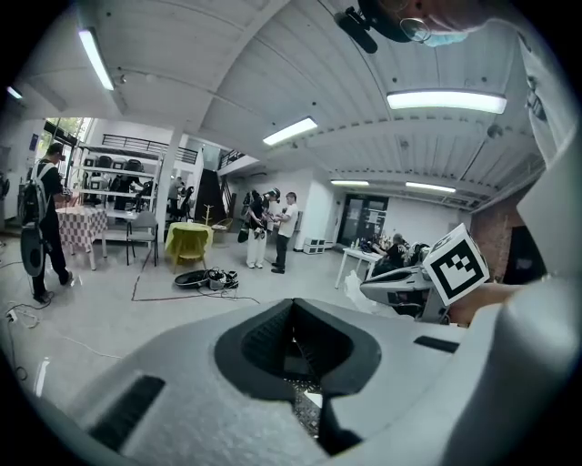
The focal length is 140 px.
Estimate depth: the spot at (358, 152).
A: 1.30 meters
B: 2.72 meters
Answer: B
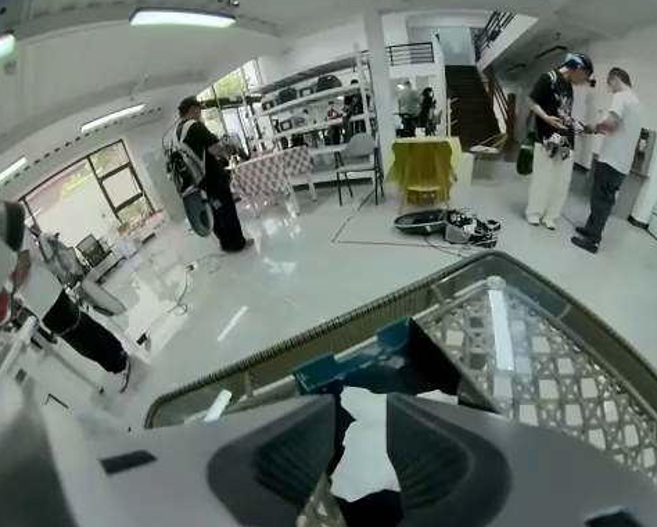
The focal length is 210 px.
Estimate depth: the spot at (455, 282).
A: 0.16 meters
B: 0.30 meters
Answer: B
